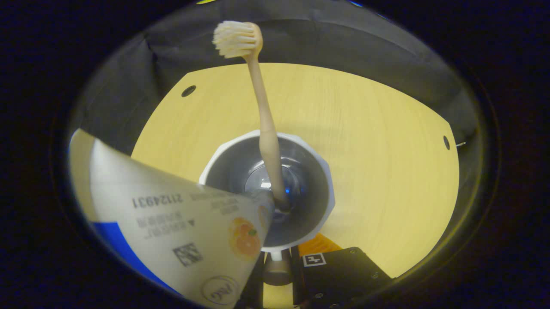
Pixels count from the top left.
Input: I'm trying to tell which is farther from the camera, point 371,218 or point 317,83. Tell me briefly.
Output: Point 317,83 is the farther one.
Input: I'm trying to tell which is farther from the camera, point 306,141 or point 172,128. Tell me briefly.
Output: Point 172,128 is the farther one.
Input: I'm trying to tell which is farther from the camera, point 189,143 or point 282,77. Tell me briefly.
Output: Point 282,77 is the farther one.
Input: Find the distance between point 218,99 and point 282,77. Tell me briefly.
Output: My estimate is 165 millimeters.
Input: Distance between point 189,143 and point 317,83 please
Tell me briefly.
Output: It comes to 323 millimeters.
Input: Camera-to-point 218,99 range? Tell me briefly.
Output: Maybe 272 millimeters.
